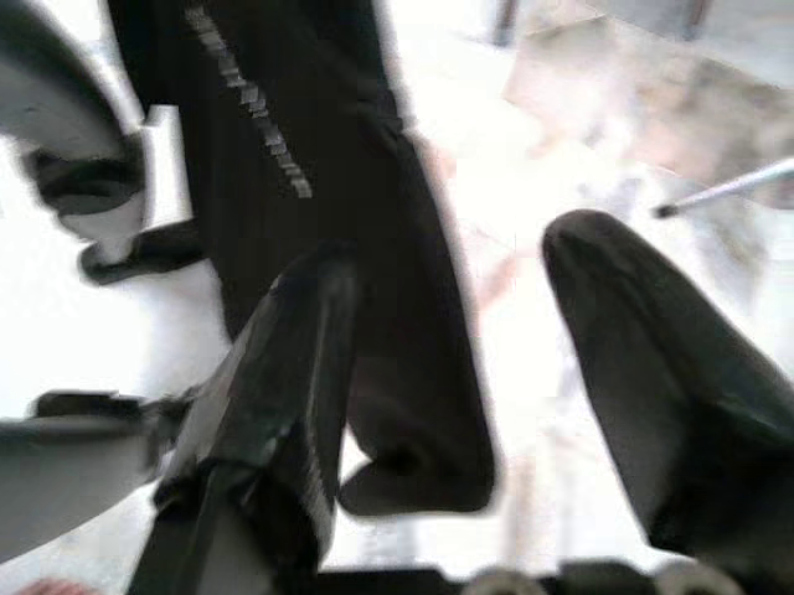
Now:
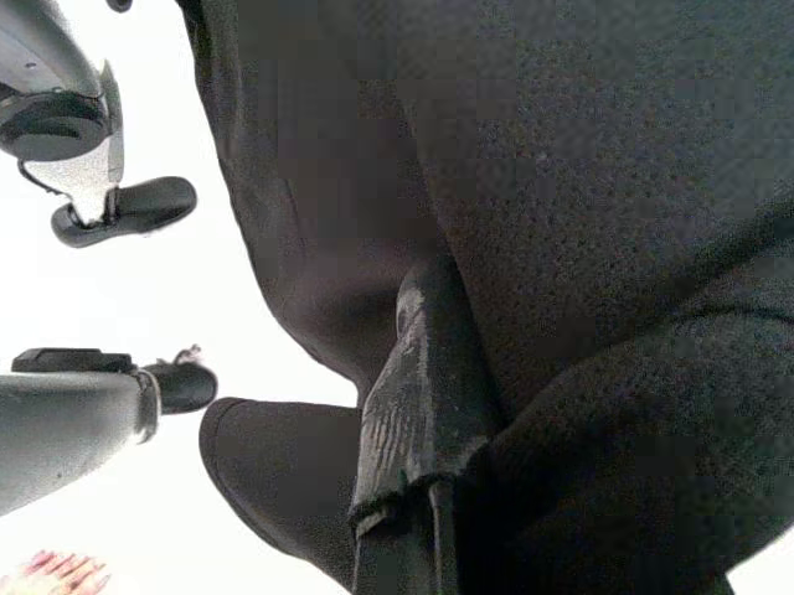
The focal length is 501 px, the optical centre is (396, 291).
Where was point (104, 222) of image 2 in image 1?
[128, 262]
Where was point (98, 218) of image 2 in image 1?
[122, 259]
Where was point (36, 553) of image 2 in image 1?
[33, 584]
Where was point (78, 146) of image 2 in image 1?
[108, 203]
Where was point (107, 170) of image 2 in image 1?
[131, 220]
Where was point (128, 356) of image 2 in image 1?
[138, 400]
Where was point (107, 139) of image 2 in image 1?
[135, 196]
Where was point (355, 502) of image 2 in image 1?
on the gripper
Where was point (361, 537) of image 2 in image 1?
on the gripper
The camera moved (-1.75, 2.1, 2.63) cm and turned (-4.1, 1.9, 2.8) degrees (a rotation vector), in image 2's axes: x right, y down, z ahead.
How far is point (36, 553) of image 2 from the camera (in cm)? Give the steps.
Same point in image 1: (33, 584)
Lens distortion: small
Without the rotation = (33, 584) rotated by (4.1, -1.9, -2.8) degrees = (36, 561)
Disparity in y = 561 − 553 = 8 px, too small to triangulate
Depth ≈ 63.8 cm
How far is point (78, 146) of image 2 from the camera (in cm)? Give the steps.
Same point in image 1: (108, 203)
Lens distortion: small
Without the rotation = (108, 203) rotated by (4.1, -1.9, -2.8) degrees = (76, 179)
Disparity in y = 179 − 146 = 33 px
Pixels from centre = 179 − 291 = -112 px
Depth = (focal length × move down − pixels from centre × move ahead) ÷ disparity = (501 × 2.1 − (-112) × 2.63) ÷ 33 = (1052.1 − (-294.56)) ÷ 33 = 1346.66 ÷ 33 = 40.8 cm
